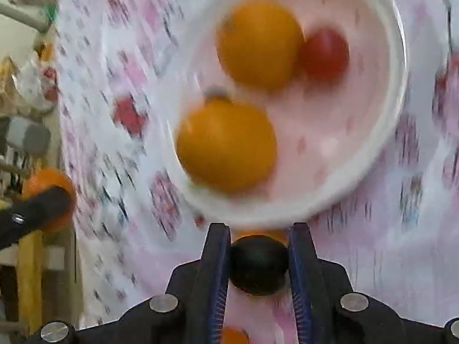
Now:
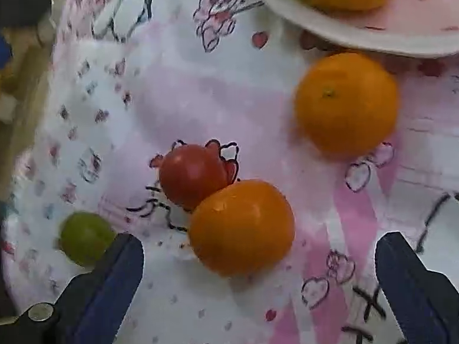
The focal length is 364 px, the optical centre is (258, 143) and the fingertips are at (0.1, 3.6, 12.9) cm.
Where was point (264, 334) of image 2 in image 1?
out of view
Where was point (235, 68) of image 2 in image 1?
[191, 247]
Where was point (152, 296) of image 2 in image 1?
out of view
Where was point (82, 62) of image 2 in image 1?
[96, 256]
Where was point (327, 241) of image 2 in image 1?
out of view
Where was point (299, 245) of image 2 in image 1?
out of view
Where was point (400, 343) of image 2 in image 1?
out of view
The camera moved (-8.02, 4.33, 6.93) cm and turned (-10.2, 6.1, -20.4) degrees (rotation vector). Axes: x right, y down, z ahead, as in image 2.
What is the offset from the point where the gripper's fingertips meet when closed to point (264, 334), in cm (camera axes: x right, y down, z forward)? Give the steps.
Same point in image 1: out of view, so can't triangulate
Depth ≈ 13.7 cm
Right of the camera ≈ 0.3 cm
Down from the camera ≈ 8.0 cm
Offset = (right, down, depth) - fingertips = (0.3, 8.0, 13.7) - (0.1, 3.6, 12.9) = (0.2, 4.4, 0.8) cm
Would closing now pinch that exact spot? no
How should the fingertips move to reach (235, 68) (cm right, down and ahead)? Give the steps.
Same point in image 1: (191, 247)
Lens distortion: small
With the camera's turn undone = (191, 247) rotated by (10.2, -6.1, 20.4) degrees = (132, 147)
Shift in x = 132 - 235 = -103 px
Pixels from centre = 132 - 258 = -126 px
Depth = (focal length * move right - pixels from centre * move ahead) / shift = (364 * (-8.02) - (-126) * 6.93) / (-103) = (-2919.28 - (-873.18)) / (-103) = -2046.1 / (-103) = 19.9 cm
Right of the camera = (x - centre x) * depth / focal length = (235 - 258) * 19.9 / 364 = -1.3 cm
Down from the camera = (y - centre y) * depth / focal length = (68 - 143) * 19.9 / 364 = -4.1 cm
Offset = (right, down, depth) - fingertips = (-1.3, -4.1, 19.9) - (0.1, 3.6, 12.9) = (-1.4, -7.7, 7.0) cm
Would closing now pinch that exact spot? no
